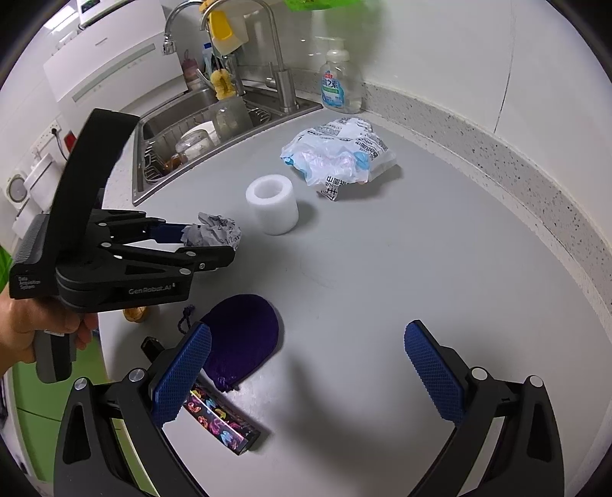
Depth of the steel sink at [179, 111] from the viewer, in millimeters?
About 716 millimeters
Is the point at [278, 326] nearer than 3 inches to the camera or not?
No
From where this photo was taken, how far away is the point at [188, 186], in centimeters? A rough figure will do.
About 29 centimeters
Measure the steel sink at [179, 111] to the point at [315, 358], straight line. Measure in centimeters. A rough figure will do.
About 103 centimeters
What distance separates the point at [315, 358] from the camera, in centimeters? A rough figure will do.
About 16 centimeters
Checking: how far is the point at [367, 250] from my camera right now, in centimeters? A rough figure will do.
About 20 centimeters
